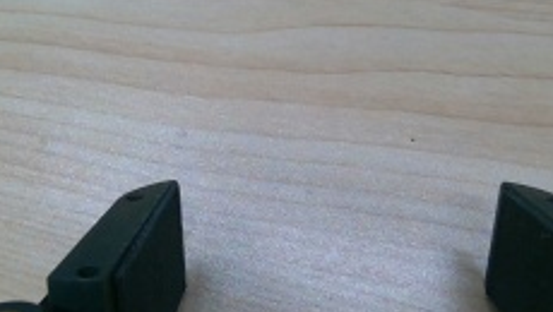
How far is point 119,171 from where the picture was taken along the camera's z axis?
0.121 meters

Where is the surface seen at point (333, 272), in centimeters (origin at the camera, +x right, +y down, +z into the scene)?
(1.2, 2.4, 10.6)

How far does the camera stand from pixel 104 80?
136 mm

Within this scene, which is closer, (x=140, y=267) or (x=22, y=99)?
(x=140, y=267)

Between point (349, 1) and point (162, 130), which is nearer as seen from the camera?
point (162, 130)

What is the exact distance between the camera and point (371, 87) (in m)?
0.134

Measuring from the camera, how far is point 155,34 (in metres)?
0.145

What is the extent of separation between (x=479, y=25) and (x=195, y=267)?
101 mm

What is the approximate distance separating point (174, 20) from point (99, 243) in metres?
0.091

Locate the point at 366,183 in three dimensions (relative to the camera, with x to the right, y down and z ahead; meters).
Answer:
(0.021, 0.006, 0.118)

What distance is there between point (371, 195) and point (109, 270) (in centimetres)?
6.7

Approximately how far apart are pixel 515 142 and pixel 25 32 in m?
0.130

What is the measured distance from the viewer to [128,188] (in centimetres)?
11.8

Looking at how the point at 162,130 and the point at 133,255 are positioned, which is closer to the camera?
the point at 133,255

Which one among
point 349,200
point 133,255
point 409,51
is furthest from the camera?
point 409,51

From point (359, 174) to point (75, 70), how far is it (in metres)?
0.077

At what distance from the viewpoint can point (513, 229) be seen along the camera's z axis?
3.27 inches

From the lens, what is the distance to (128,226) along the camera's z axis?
76 millimetres

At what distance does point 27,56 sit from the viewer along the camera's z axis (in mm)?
141

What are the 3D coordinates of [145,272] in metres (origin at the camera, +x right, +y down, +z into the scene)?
(-0.018, 0.016, 0.073)

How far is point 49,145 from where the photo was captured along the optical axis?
0.125 metres

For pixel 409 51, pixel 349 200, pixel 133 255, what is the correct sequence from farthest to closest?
pixel 409 51 > pixel 349 200 > pixel 133 255

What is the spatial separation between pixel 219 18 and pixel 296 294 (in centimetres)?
8.2
